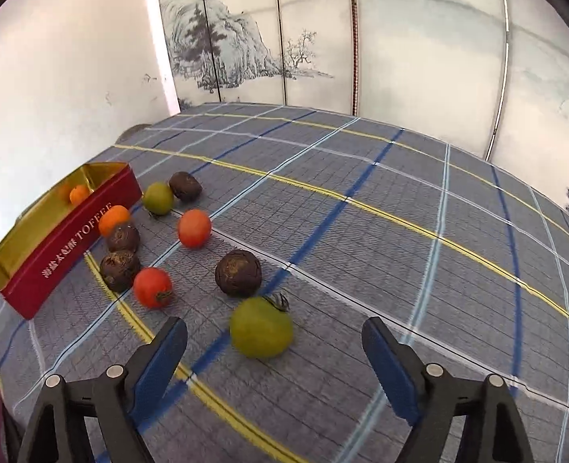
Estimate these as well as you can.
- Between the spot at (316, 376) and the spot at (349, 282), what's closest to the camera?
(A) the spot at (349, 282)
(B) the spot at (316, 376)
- B
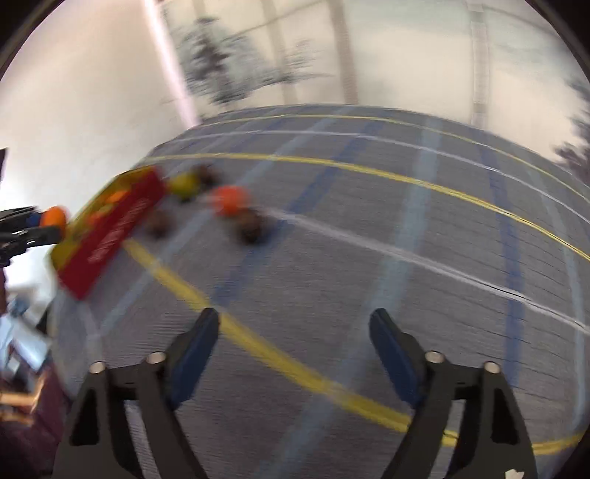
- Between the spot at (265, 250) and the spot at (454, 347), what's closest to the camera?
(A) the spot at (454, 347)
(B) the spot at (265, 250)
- A
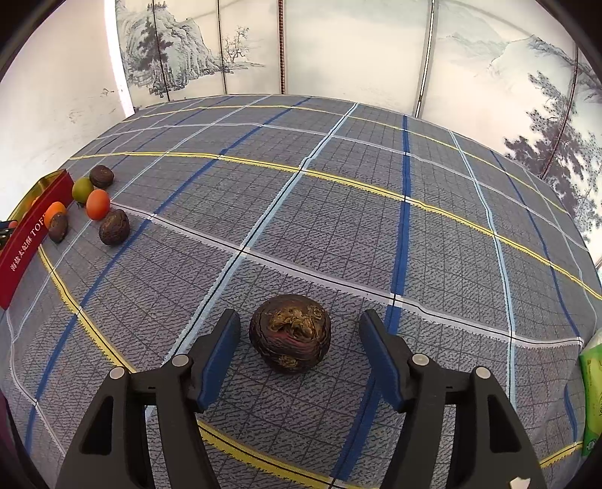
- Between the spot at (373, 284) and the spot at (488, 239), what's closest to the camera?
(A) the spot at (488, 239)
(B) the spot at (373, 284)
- B
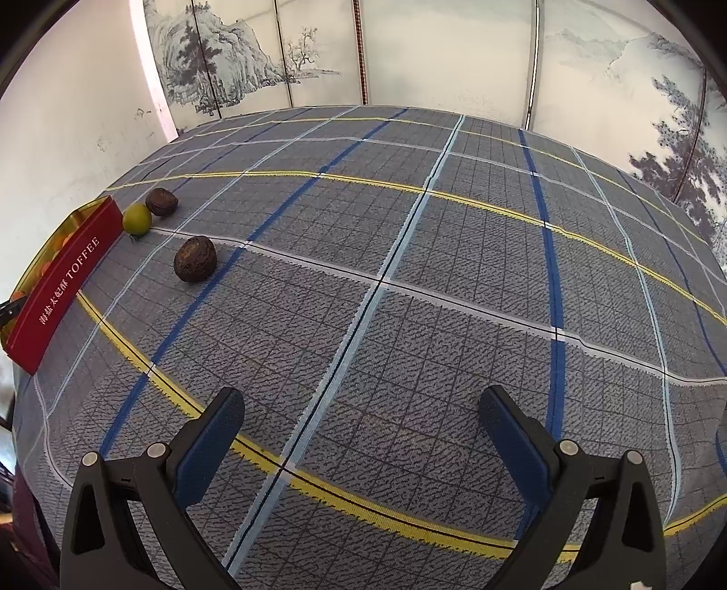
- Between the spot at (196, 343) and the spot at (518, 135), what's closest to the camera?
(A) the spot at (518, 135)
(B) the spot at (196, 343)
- B
